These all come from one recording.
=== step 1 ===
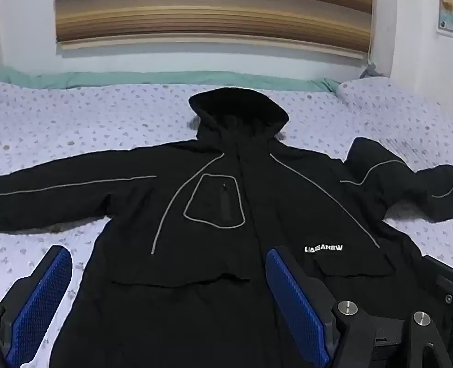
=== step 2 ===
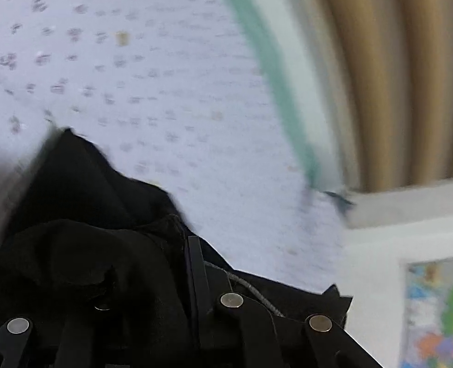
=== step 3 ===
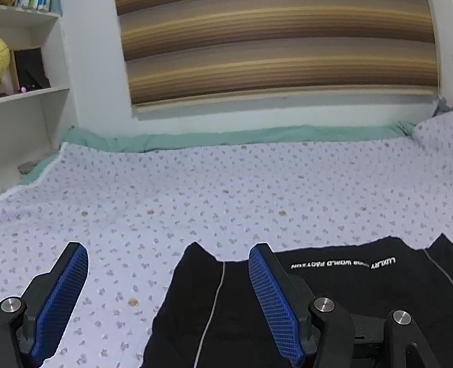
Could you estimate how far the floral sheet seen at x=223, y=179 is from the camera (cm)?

87.0

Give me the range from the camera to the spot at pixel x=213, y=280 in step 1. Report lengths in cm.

34.5

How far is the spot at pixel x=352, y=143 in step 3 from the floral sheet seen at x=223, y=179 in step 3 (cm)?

51.8

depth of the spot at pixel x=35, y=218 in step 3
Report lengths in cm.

67.5

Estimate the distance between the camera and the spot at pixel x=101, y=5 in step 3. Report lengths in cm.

110.3

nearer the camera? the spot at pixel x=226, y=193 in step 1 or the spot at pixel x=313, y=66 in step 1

spot at pixel x=226, y=193 in step 1

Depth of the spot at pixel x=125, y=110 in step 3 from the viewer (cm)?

127.4

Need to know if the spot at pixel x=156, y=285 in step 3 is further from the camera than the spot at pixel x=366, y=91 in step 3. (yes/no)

no

